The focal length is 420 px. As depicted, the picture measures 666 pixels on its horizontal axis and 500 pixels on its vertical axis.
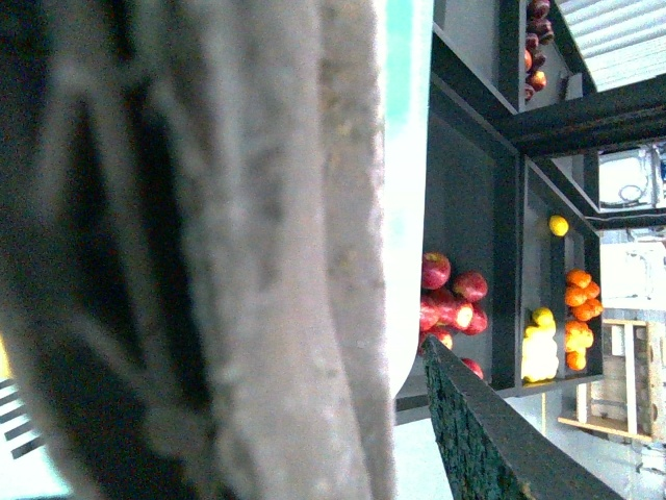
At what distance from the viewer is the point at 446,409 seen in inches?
3.44

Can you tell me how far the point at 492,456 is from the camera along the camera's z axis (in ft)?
0.222

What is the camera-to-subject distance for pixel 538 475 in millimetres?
61

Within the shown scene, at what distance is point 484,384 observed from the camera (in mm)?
84

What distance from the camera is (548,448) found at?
6.6 cm

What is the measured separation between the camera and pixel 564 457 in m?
0.064
